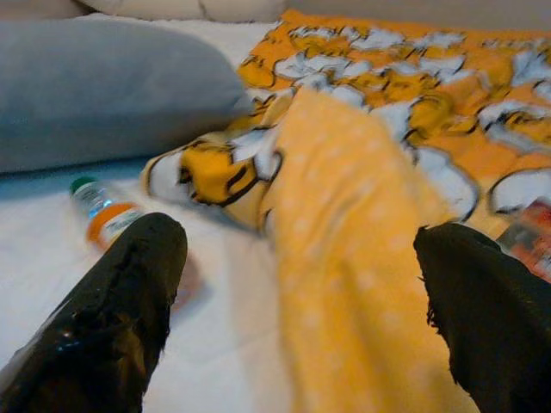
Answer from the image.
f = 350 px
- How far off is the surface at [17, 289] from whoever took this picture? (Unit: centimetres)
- 30.9 centimetres
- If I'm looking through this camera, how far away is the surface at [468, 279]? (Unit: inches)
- 3.1 inches
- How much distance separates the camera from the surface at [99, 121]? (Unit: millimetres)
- 374 millimetres
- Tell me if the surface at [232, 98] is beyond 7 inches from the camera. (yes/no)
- yes
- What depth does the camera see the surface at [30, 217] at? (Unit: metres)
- 0.377 metres
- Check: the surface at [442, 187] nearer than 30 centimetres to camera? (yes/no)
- no
